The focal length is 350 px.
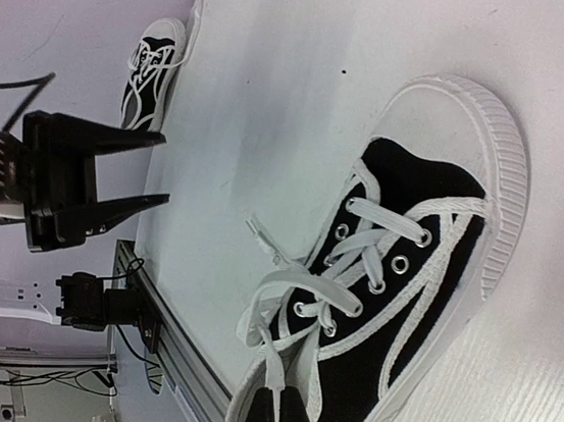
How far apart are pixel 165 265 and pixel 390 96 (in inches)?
16.85

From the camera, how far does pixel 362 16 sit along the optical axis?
0.827ft

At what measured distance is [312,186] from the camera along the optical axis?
0.28m

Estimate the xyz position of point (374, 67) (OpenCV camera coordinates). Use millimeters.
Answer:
(68, -106, 239)

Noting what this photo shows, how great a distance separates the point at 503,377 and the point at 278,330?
0.401 ft

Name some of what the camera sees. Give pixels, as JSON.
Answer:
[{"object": "white lace", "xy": [267, 352]}]

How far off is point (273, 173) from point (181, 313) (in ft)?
0.85

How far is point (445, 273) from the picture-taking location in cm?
14.1

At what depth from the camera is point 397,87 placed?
22.1cm

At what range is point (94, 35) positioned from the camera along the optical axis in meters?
0.56

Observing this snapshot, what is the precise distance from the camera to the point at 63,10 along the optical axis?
51.3cm

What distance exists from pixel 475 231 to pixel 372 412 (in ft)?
0.34

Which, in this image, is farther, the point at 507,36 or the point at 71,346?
the point at 71,346

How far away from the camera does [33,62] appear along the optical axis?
1.674 feet

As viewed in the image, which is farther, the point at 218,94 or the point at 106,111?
the point at 106,111

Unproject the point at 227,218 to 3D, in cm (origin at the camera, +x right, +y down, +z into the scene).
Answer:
(-5.9, 0.8, 38.2)

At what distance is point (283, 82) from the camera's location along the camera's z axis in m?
0.33

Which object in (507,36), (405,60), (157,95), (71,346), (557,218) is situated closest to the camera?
(557,218)
